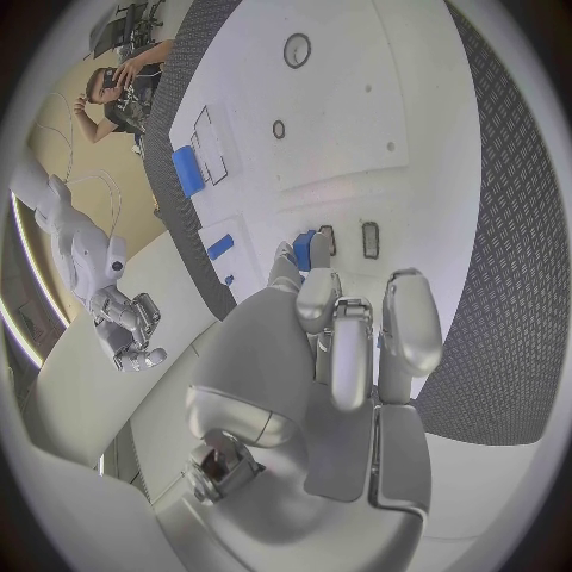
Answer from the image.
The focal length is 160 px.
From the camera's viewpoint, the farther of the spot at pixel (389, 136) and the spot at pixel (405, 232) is the spot at pixel (405, 232).
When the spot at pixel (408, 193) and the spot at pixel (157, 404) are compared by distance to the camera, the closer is the spot at pixel (408, 193).
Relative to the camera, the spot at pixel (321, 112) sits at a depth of 84 millimeters.
